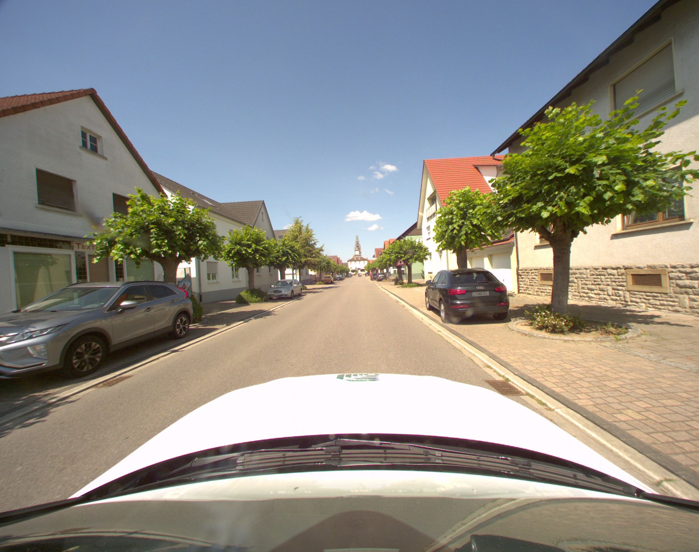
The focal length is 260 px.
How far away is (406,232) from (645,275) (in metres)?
36.8

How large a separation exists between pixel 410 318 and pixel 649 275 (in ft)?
21.6

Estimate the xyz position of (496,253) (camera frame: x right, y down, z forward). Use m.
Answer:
(8.37, -1.24, 15.43)

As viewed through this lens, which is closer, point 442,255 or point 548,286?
point 548,286

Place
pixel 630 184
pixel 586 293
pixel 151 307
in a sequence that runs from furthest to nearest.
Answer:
pixel 586 293
pixel 151 307
pixel 630 184

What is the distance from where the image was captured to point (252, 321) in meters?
10.1

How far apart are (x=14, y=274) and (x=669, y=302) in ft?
59.5

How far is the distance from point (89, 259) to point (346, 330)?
34.4 ft

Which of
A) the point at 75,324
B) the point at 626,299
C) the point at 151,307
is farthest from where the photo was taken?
the point at 626,299

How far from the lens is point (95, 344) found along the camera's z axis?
4863 mm

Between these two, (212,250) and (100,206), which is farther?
(100,206)

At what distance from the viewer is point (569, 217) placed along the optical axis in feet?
18.1

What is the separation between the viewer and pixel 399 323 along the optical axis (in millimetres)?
8189

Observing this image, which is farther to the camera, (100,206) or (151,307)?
(100,206)

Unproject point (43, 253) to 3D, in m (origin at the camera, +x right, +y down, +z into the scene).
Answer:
(-10.07, -0.66, 8.48)

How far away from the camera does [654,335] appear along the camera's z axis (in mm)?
5033

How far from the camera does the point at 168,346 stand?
649 cm

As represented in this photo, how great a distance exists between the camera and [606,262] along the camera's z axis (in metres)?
8.36

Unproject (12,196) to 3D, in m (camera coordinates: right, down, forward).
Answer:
(-10.22, -2.29, 7.81)

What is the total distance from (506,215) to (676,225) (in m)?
4.09

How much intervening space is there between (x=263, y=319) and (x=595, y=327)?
9932mm

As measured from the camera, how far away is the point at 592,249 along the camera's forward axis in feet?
29.0

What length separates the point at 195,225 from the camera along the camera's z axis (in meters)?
9.22
